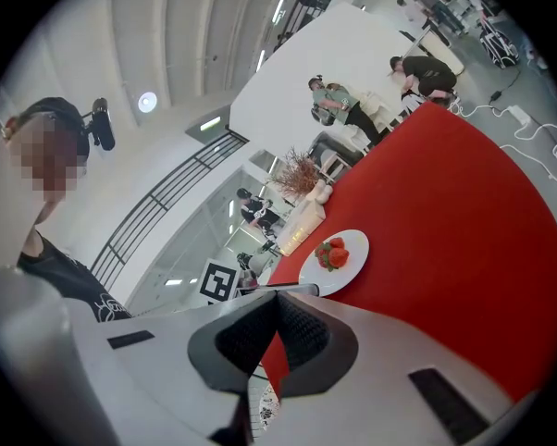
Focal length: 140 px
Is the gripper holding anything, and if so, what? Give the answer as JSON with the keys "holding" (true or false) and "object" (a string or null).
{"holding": false, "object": null}
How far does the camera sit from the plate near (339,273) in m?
The estimated depth of the plate near (339,273) from the camera is 0.2 m.
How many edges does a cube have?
A cube has 12 edges.
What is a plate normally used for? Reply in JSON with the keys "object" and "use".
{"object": "plate", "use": "holding or serving food"}
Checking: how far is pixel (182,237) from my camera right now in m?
Relative to the camera, pixel (182,237) sits at a depth of 3.0 m.
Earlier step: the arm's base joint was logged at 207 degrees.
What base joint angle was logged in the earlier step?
The base joint was logged at 207 degrees.
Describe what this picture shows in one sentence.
A tilted wide-angle view from a gripper shows a red surface with a white plate of red fruit on it, in a bright room with several people around.
